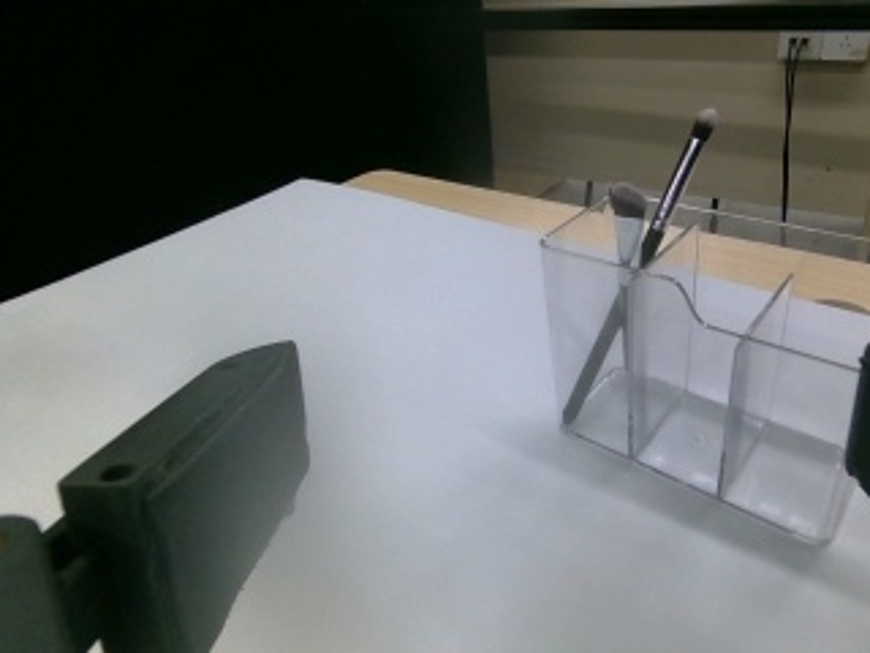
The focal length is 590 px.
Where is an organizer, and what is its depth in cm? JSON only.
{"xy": [694, 341], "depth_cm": 21.0}
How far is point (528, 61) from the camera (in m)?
1.658
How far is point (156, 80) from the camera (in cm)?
88.7
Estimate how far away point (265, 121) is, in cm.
106.1
